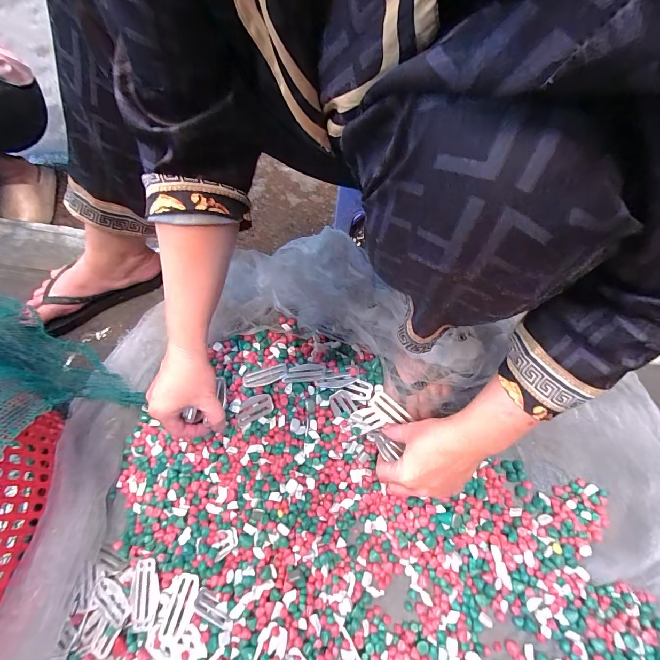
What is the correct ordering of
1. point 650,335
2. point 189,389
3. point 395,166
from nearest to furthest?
point 395,166
point 650,335
point 189,389

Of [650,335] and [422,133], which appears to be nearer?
[422,133]

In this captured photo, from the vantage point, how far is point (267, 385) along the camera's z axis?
1.521 feet

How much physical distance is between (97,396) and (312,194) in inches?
23.76

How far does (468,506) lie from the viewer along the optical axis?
416 mm

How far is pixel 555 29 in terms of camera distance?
0.097 m

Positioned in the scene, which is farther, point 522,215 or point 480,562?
point 480,562

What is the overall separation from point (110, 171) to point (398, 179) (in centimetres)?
38.4

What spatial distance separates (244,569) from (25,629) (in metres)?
0.210

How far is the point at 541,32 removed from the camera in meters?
0.100

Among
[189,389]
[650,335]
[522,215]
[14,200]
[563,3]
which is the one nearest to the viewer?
[563,3]

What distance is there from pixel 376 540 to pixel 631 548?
0.275 metres

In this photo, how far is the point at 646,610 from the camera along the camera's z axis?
1.219 ft

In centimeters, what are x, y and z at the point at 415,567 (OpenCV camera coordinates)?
(9.9, 27.3, 40.3)

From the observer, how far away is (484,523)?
0.407 meters

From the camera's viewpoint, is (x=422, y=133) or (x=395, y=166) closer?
(x=422, y=133)

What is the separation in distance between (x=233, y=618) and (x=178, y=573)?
82 mm

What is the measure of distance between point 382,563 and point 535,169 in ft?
1.409

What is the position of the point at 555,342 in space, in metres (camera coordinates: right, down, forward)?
(0.182, 0.010, 0.284)

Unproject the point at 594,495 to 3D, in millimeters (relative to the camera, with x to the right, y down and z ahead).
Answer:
(313, 196, 415)

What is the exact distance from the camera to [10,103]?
71.7 cm

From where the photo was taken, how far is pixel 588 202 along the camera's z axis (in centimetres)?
13.8

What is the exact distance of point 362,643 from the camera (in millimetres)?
375
